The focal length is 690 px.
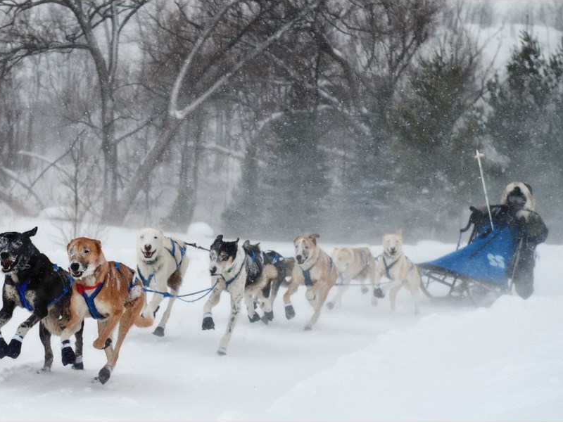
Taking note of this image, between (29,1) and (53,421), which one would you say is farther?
(29,1)

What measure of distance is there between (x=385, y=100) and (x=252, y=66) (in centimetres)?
504

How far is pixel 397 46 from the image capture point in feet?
82.5

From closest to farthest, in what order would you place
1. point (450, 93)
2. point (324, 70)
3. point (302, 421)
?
point (302, 421) → point (450, 93) → point (324, 70)

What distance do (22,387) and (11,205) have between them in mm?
19758

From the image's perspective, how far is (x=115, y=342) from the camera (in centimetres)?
571

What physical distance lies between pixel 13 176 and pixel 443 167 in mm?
14772

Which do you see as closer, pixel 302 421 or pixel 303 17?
pixel 302 421

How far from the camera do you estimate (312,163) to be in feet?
75.2

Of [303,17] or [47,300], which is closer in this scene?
[47,300]

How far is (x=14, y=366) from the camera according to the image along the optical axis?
5.62m

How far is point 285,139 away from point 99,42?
14143 millimetres

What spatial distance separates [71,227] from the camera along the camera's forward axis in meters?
15.4

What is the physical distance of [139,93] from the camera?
2799cm

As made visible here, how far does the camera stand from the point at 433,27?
25.2 metres

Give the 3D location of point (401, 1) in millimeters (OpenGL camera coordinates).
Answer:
(4281, 7498, -24709)

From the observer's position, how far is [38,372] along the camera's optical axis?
5.49 meters

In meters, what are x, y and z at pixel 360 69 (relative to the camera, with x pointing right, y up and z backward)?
(2.96, 5.31, -25.91)

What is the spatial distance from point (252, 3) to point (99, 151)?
8.14 meters

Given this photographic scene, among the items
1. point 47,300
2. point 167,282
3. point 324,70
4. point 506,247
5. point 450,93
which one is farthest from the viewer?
point 324,70

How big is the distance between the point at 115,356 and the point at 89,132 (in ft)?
84.0

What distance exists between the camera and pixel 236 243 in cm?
711

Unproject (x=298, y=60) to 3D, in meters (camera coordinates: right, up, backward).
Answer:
(0.61, 5.51, -25.32)
